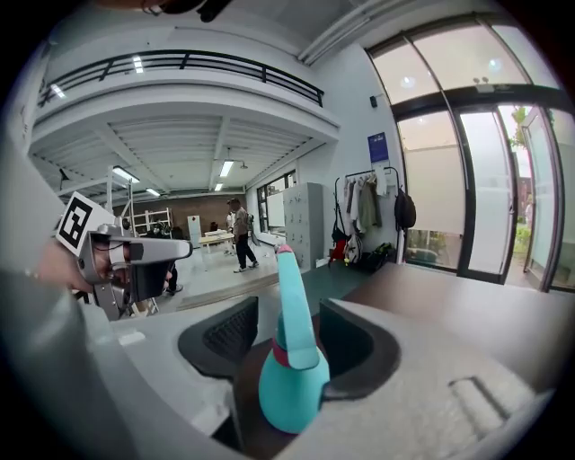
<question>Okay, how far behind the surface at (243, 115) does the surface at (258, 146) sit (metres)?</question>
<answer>1.37 meters</answer>
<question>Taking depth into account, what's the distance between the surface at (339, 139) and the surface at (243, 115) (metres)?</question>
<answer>1.70 meters</answer>
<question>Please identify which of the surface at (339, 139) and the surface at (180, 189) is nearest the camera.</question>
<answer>The surface at (339, 139)</answer>
